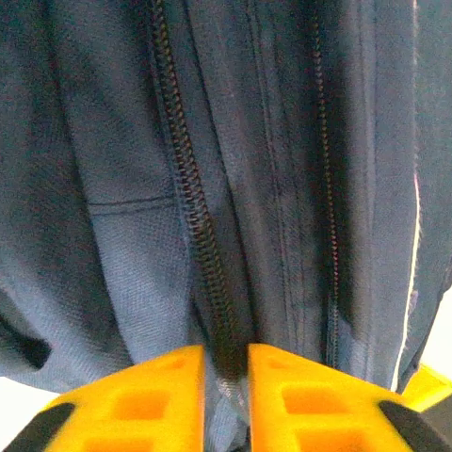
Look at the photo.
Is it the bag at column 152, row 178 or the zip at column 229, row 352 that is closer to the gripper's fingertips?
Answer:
the zip
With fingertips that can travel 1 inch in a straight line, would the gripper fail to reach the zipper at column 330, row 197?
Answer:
yes
